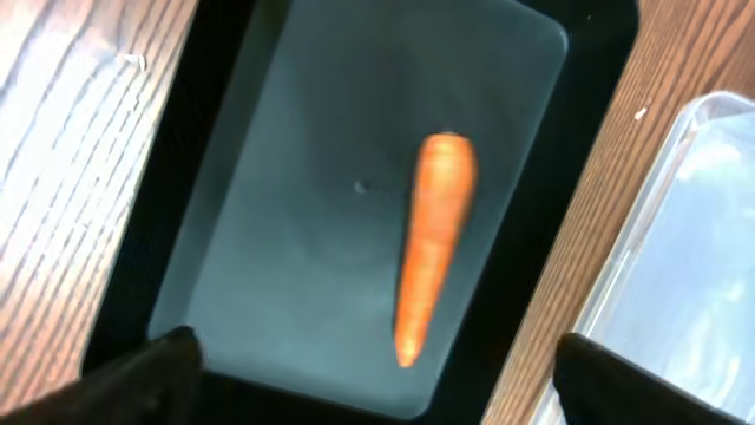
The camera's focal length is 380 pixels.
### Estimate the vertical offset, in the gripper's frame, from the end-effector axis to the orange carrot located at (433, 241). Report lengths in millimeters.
down by 33

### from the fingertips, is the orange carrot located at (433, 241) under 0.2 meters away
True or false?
True.

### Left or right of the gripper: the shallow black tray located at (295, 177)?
left

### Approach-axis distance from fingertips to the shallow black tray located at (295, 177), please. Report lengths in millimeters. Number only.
120

